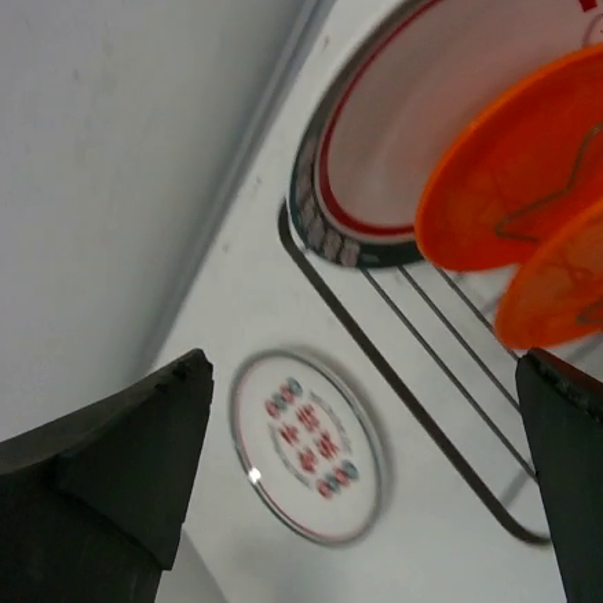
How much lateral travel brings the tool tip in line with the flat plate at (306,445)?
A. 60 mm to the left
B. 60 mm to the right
A.
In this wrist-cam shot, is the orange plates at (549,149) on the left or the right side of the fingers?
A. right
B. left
A.
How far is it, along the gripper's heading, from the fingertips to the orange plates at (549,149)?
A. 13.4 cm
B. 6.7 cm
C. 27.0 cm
A.
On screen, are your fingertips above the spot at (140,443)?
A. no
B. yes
B.
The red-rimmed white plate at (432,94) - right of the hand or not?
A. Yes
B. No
A.
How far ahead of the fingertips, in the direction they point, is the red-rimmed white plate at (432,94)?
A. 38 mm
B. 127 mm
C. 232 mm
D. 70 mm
B.
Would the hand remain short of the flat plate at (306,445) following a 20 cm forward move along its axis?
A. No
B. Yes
A.
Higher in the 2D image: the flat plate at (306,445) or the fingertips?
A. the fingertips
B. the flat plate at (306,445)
A.
